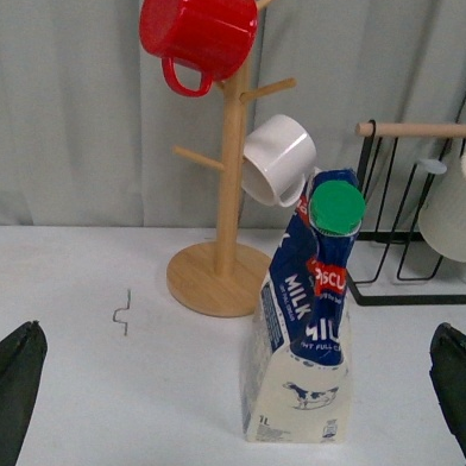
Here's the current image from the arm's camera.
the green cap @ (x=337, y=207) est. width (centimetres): 3.0
